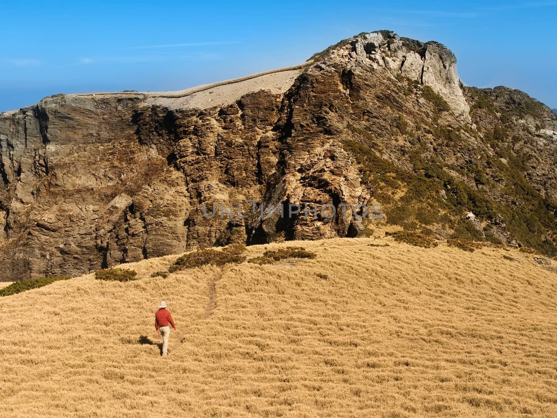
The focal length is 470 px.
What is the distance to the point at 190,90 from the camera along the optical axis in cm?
7122

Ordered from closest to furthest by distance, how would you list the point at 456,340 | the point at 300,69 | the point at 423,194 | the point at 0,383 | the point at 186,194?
the point at 0,383, the point at 456,340, the point at 423,194, the point at 186,194, the point at 300,69

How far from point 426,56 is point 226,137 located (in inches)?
1405

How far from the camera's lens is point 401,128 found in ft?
200

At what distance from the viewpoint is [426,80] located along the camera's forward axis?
71.9m

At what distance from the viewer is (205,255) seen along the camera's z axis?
106ft

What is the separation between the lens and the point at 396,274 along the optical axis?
28863mm

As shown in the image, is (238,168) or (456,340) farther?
(238,168)

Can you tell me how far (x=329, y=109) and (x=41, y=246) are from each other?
129 ft

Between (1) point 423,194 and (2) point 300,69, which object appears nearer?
(1) point 423,194

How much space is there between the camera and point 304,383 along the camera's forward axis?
1654cm

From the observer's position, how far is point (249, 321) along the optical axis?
22.5m

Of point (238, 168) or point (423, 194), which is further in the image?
point (238, 168)

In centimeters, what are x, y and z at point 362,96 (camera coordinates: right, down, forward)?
(1107, -1479, 6093)

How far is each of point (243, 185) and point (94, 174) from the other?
70.5 ft

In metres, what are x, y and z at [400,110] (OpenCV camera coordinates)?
(16.58, -13.37, 62.80)

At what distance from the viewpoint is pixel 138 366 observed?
60.2 feet

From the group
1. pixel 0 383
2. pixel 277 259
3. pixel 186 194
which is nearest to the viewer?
pixel 0 383

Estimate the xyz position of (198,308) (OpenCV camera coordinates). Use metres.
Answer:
(-4.21, 5.26, 24.62)

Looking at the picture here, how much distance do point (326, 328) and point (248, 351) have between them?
415 centimetres

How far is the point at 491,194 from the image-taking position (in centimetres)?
6059

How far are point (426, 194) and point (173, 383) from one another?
38.7 m

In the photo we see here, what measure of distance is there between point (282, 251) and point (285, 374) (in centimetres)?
1510
